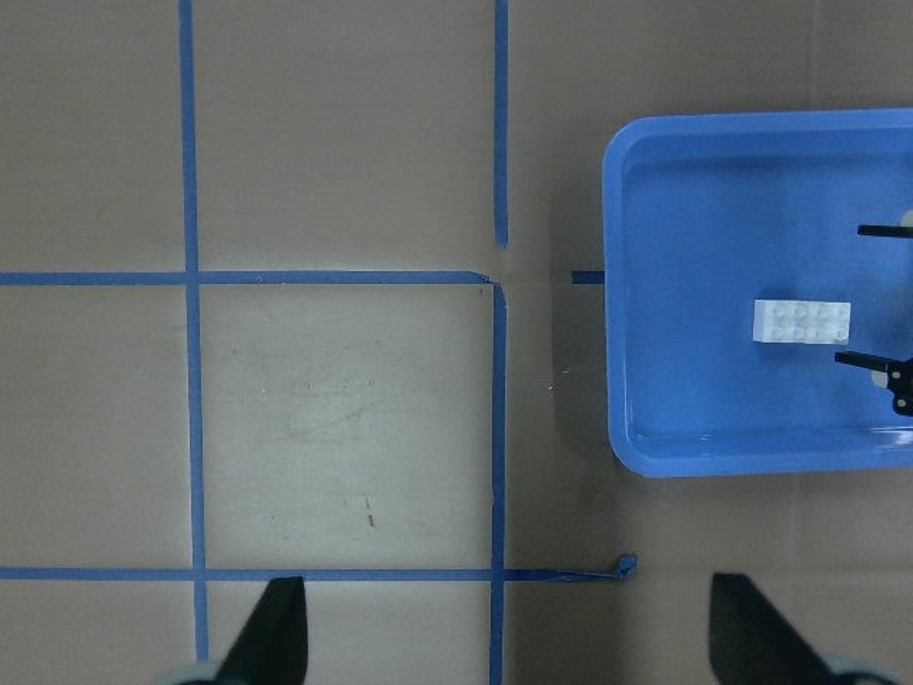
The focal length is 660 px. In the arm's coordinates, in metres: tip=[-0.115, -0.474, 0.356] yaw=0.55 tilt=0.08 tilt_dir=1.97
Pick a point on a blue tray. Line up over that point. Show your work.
Blue tray: at (733, 210)
Where the gripper would land: (474, 402)
Gap right in the image ≈ 0.206 m
Gap up in the image ≈ 0.146 m
Image right, in the arm's axes = (cos(yaw), sin(yaw)) = (cos(0.55), sin(0.55)) = (0.853, 0.523)
Image up, in the arm's axes = (-sin(yaw), cos(yaw)) = (-0.523, 0.853)
Move = gap right × image right + gap up × image up = 0.206 × (0.853, 0.523) + 0.146 × (-0.523, 0.853) = (0.099, 0.232) m
Target = tip + move = (-0.115, -0.474) + (0.099, 0.232) = (-0.016, -0.242) m
Distance to move = √(0.099² + 0.232²) = 0.252 m
Lined up already (within 0.02 m)? 0.252 ≥ 0.02, so no
